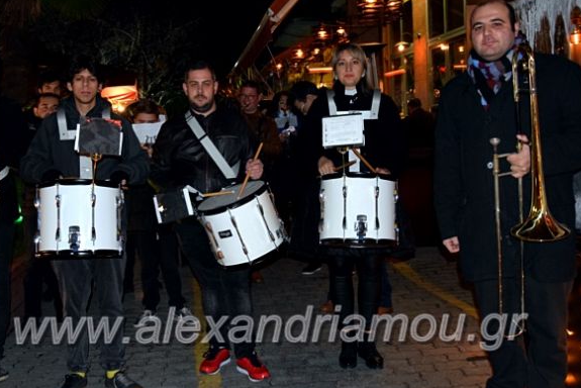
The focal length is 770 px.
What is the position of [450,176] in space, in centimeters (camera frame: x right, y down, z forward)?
(88, -10, 427)

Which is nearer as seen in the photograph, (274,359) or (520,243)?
(520,243)

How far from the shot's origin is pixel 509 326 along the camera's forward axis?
407 cm

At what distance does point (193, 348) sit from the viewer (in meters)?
6.14

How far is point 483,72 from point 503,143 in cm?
40

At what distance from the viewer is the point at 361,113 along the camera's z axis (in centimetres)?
518

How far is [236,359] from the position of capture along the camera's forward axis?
5.53m

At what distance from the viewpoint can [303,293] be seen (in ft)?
26.0

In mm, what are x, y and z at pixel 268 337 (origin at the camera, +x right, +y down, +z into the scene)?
(-184, 1189, 6385)

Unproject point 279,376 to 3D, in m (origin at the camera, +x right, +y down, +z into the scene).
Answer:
(-0.08, 1.28, 5.43)

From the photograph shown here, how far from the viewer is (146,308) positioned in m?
7.25

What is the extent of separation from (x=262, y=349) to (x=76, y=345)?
1.53 m

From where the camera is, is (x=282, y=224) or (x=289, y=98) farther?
(x=289, y=98)

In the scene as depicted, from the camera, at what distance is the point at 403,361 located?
5.63 metres

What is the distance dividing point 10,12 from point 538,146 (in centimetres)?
1064

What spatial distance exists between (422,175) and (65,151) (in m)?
6.22

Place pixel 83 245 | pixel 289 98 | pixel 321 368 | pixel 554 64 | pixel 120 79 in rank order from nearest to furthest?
1. pixel 554 64
2. pixel 83 245
3. pixel 321 368
4. pixel 289 98
5. pixel 120 79

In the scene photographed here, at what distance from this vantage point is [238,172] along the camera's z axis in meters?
5.35

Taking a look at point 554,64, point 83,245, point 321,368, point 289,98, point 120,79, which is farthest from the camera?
point 120,79

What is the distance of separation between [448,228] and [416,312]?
114 inches

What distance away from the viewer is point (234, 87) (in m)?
18.5

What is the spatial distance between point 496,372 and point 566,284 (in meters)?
0.63

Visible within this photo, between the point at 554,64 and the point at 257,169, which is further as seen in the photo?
the point at 257,169
